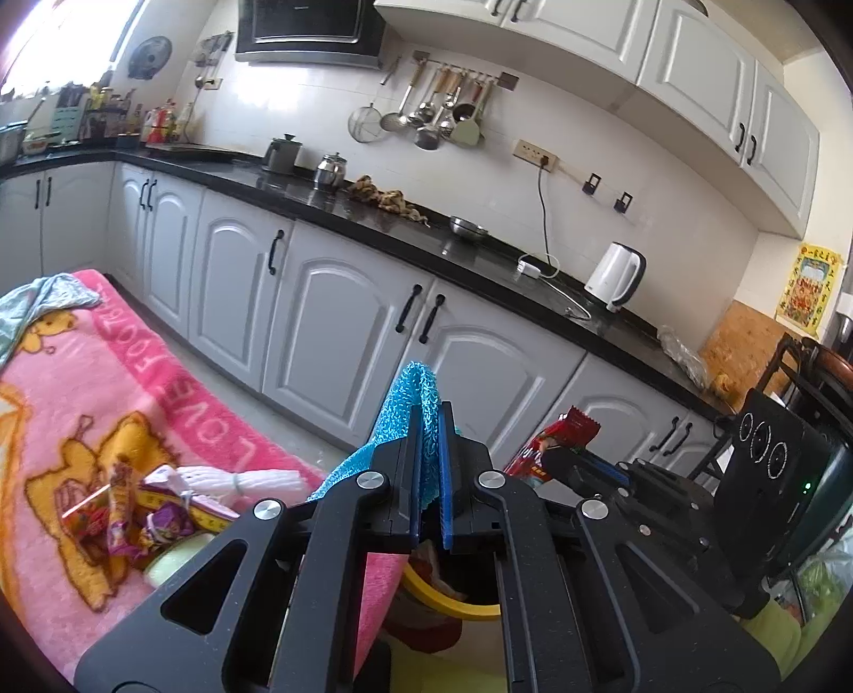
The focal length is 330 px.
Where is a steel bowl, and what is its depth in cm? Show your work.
Pixel: (472, 232)
Opposite edges: (449, 223), (484, 237)
Span in the image = √((484 - 449)² + (237 - 223)²) = 38 px
True span ≈ 12.8 cm
Depth = focal length · true span / span in the image = 330 · 12.8 / 38 = 111.2 cm
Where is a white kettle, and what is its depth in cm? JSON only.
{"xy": [620, 270], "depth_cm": 93.8}
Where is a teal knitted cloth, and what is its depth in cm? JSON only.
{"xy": [413, 386], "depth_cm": 12.6}
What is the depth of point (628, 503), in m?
0.122
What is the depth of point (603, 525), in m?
0.059
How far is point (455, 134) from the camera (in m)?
1.012
